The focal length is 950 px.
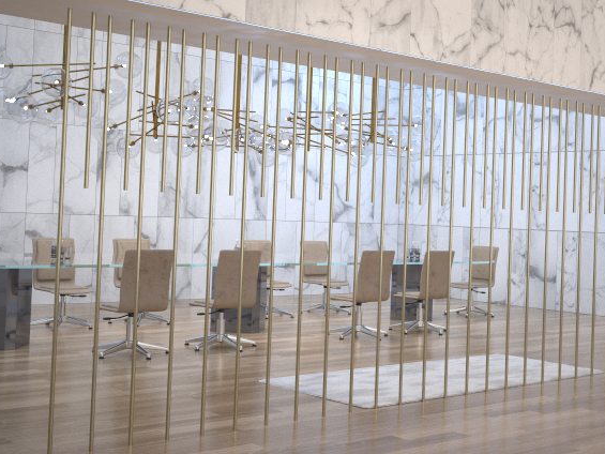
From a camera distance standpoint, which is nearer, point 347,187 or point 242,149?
point 347,187

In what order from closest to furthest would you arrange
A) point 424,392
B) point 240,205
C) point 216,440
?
point 216,440, point 424,392, point 240,205

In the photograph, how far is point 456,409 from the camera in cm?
683

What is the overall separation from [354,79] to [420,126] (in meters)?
4.65

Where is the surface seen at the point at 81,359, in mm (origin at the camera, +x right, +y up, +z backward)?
(-1962, -1177, -8745)

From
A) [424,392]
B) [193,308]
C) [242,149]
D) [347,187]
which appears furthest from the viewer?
[193,308]

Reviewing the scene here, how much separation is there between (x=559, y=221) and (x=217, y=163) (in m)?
5.45

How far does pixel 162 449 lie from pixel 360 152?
2406mm

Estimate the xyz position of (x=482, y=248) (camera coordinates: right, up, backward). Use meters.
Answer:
(2.65, -0.32, -13.84)

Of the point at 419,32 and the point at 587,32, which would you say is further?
the point at 587,32

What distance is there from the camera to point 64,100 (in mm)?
5299

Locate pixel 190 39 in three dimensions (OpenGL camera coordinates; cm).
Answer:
(-74, 125, -634)

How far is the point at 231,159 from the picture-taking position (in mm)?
5981

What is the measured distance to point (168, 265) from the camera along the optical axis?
9002 millimetres

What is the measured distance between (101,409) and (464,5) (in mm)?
3826

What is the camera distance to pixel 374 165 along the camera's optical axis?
22.0 ft

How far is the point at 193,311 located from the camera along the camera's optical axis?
13127mm

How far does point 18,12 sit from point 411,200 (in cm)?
1213

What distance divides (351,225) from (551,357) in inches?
298

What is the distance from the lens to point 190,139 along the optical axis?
11.0m

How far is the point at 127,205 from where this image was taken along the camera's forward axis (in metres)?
14.2

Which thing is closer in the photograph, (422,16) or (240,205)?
(422,16)

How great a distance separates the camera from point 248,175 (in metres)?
15.4
